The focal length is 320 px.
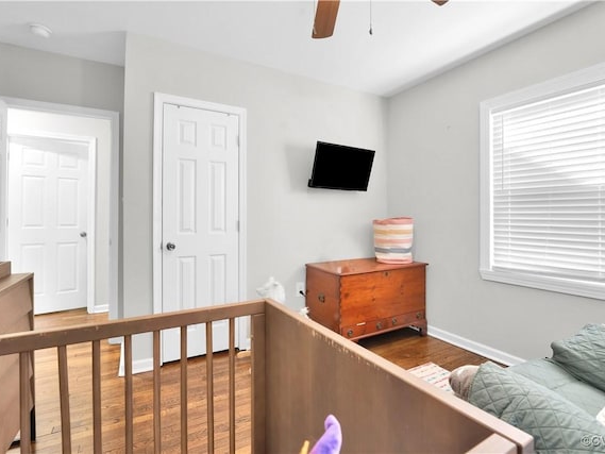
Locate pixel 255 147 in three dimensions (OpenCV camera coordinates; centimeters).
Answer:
(-42, -73, 288)

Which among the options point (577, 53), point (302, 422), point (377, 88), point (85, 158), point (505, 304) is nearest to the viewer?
point (302, 422)

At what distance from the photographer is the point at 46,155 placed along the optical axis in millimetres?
3787

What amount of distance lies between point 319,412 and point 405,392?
375mm

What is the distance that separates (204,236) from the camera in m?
2.66

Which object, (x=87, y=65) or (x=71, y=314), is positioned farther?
(x=71, y=314)

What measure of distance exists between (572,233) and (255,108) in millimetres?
2657

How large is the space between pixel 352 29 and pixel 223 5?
91 centimetres

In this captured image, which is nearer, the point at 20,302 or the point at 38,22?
the point at 20,302

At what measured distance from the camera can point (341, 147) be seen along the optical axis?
10.2 ft

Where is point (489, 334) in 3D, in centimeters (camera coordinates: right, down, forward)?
(158, 90, 263)

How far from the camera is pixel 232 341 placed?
48.7 inches

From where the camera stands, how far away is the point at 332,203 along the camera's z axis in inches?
130

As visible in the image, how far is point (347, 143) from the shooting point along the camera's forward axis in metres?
3.37

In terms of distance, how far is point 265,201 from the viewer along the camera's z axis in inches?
115

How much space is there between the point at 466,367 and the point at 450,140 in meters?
2.40

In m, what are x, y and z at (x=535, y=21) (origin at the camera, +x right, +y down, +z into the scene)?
(1.65, -1.46, 2.21)

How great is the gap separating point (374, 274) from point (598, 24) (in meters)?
2.29

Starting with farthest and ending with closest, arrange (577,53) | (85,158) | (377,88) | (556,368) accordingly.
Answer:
(85,158) > (377,88) > (577,53) > (556,368)

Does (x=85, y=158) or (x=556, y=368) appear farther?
(x=85, y=158)

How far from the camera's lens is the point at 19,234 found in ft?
12.1

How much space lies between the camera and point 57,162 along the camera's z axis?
3.85 metres

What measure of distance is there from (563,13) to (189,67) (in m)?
2.74
